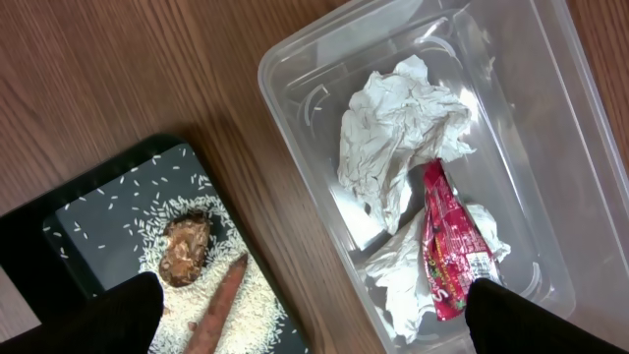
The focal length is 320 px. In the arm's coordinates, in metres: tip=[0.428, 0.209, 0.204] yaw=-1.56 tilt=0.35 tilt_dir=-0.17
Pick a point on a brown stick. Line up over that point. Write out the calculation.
Brown stick: pixel (203, 329)
Going straight down, the gripper lands at: (299, 188)
Error right in the picture: about -0.086 m
Error up in the picture: about -0.127 m
Picture right, in the arm's axes = (cos(yaw), sin(yaw)) = (cos(-1.56), sin(-1.56)) = (0.011, -1.000)
Picture up, in the arm's axes = (-sin(yaw), cos(yaw)) = (1.000, 0.011)
Move = error right * picture right + error up * picture up = -0.086 * (0.011, -1.000) + (-0.127) * (1.000, 0.011) = (-0.128, 0.085) m
Target = tip + move = (0.428, 0.209) + (-0.128, 0.085) = (0.300, 0.294) m
Distance to move = sqrt((-0.128)^2 + 0.085^2) = 0.154 m
Lined up to begin with (within 0.02 m)? 0.154 >= 0.02, so no
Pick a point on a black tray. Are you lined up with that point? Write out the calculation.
Black tray: pixel (57, 281)
Going straight down, the gripper lands at: (299, 188)
Error right in the picture: about -0.226 m
Error up in the picture: about -0.090 m
Picture right, in the arm's axes = (cos(yaw), sin(yaw)) = (cos(-1.56), sin(-1.56)) = (0.011, -1.000)
Picture up, in the arm's axes = (-sin(yaw), cos(yaw)) = (1.000, 0.011)
Move = error right * picture right + error up * picture up = -0.226 * (0.011, -1.000) + (-0.090) * (1.000, 0.011) = (-0.092, 0.225) m
Target = tip + move = (0.428, 0.209) + (-0.092, 0.225) = (0.336, 0.434) m
Distance to move = sqrt((-0.092)^2 + 0.225^2) = 0.243 m
Lined up (within 0.02 m)? 0.243 >= 0.02, so no
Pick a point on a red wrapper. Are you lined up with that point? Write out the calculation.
Red wrapper: pixel (457, 255)
Going straight down, the gripper lands at: (299, 188)
Error right in the picture: about 0.135 m
Error up in the picture: about -0.050 m
Picture right, in the arm's axes = (cos(yaw), sin(yaw)) = (cos(-1.56), sin(-1.56)) = (0.011, -1.000)
Picture up, in the arm's axes = (-sin(yaw), cos(yaw)) = (1.000, 0.011)
Move = error right * picture right + error up * picture up = 0.135 * (0.011, -1.000) + (-0.050) * (1.000, 0.011) = (-0.049, -0.136) m
Target = tip + move = (0.428, 0.209) + (-0.049, -0.136) = (0.379, 0.073) m
Distance to move = sqrt((-0.049)^2 + (-0.136)^2) = 0.145 m
Lined up (within 0.02 m)? 0.145 >= 0.02, so no
